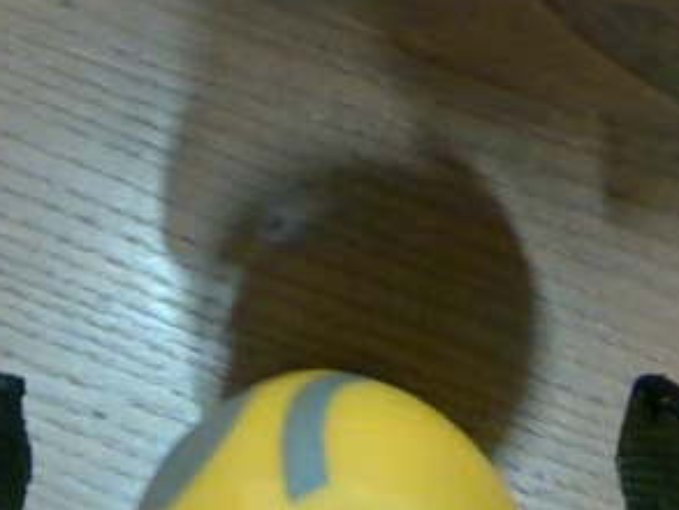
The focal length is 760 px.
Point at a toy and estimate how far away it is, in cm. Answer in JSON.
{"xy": [323, 476], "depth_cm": 9.1}
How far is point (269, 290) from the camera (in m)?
0.131
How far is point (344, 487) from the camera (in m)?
0.090
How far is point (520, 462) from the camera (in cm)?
13.3
